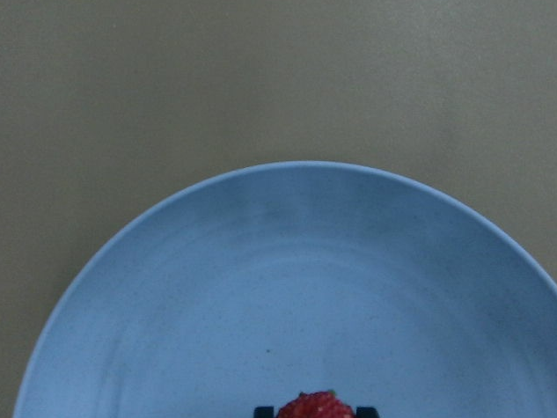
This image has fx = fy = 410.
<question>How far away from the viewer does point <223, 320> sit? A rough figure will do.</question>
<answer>7 inches</answer>
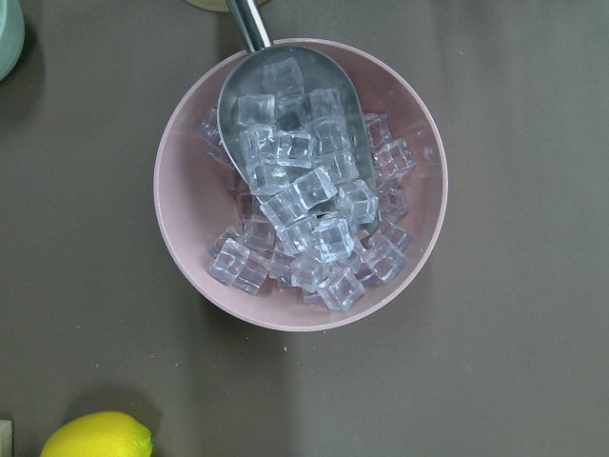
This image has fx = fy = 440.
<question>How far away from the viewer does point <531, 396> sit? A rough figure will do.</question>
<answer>15 inches</answer>
